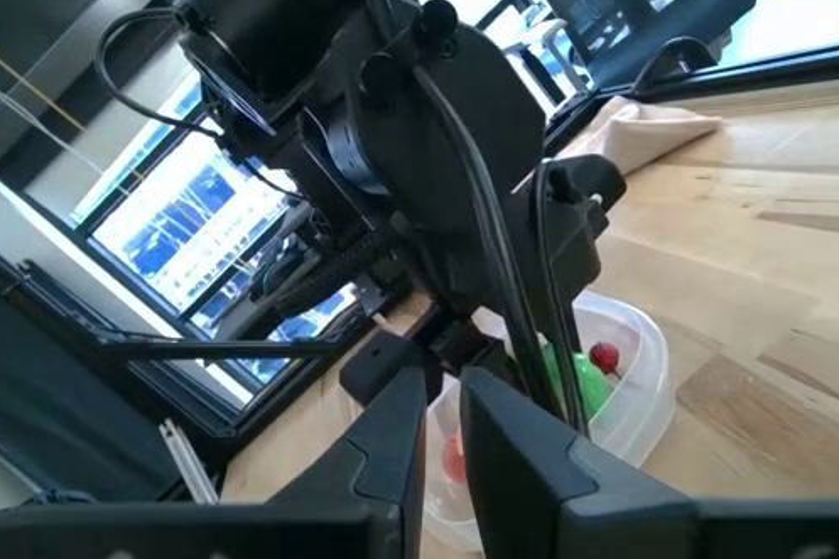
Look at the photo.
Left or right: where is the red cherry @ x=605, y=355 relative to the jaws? right
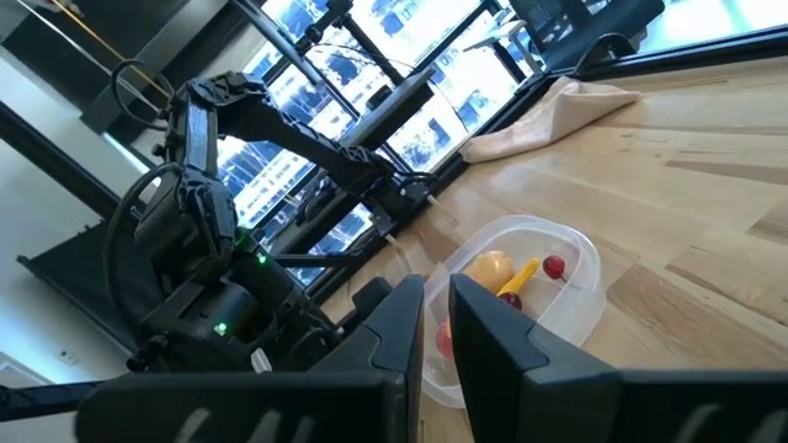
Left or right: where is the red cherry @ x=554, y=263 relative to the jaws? right
